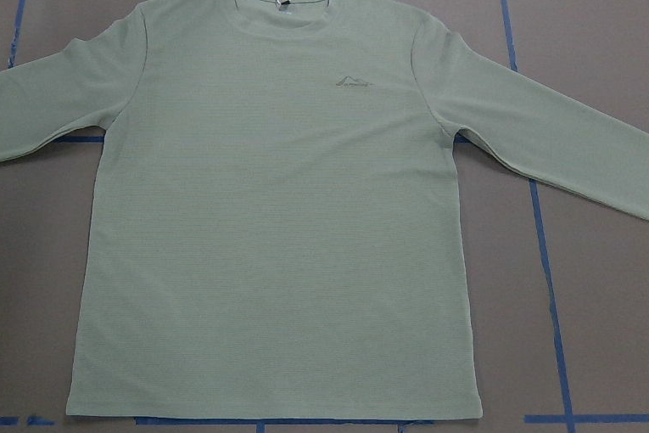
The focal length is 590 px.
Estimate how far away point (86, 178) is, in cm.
87.4
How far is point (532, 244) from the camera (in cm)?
84.7
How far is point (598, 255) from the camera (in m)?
0.839
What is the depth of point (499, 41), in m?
0.971
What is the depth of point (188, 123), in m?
0.904
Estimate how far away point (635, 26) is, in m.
0.980
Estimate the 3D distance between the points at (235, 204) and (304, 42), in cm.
30.0
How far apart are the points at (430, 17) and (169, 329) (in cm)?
64.4
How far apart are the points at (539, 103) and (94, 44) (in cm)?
70.7
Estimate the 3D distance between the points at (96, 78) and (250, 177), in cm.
29.4
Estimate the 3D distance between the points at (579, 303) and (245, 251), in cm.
46.6
